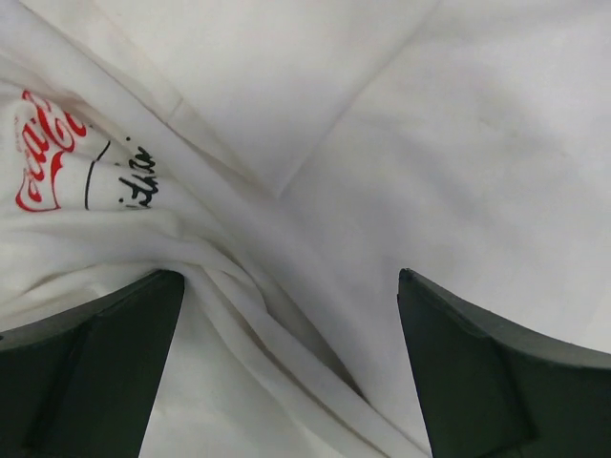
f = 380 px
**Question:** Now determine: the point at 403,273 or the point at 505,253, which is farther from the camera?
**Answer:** The point at 505,253.

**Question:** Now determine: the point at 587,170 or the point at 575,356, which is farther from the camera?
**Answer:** The point at 587,170.

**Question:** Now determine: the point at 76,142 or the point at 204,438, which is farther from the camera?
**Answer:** The point at 204,438.

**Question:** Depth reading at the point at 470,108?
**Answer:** 16.7 cm.

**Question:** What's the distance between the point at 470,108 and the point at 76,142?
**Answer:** 16.3 cm.

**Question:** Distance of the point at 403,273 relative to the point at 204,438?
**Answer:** 13.3 cm.

